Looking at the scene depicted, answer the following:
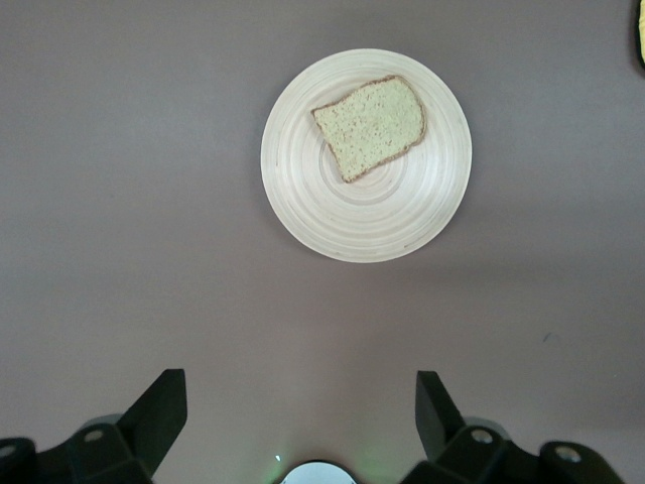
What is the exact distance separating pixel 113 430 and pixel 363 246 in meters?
0.513

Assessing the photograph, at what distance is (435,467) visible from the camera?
3.39 inches

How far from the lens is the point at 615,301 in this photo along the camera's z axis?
0.631m

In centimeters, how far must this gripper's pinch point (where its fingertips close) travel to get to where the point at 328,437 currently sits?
61.6

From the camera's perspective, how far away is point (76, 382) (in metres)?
0.710

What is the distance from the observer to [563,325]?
2.112ft

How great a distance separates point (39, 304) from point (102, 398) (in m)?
0.204

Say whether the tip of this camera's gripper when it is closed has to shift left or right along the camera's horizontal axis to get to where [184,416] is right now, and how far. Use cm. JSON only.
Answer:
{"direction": "left", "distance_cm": 4.7}

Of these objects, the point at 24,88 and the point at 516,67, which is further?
the point at 24,88

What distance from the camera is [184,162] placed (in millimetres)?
618

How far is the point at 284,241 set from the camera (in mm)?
640

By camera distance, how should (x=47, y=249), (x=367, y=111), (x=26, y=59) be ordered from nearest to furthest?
(x=367, y=111)
(x=26, y=59)
(x=47, y=249)

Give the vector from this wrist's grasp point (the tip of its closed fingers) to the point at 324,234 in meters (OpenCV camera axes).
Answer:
(0.008, -0.081, 0.442)

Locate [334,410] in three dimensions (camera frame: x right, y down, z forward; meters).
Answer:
(0.015, 0.295, 0.698)

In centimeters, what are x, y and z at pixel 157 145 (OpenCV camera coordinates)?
(-26.5, -15.9, 61.3)

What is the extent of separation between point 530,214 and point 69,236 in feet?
2.476

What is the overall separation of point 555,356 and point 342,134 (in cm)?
51.3

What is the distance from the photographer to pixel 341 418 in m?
0.701

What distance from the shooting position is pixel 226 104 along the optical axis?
0.598 metres

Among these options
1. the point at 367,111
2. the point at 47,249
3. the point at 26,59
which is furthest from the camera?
the point at 47,249

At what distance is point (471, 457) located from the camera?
0.096 metres

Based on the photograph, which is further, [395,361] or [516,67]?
[395,361]

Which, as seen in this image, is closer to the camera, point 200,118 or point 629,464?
point 200,118

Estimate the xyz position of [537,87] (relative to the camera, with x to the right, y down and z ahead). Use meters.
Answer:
(0.312, -0.234, 0.570)

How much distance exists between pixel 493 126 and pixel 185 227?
19.99 inches

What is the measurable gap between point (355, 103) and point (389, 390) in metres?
0.480

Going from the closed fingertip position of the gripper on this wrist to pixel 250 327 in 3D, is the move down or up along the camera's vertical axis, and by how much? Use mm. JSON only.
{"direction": "down", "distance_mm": 77}
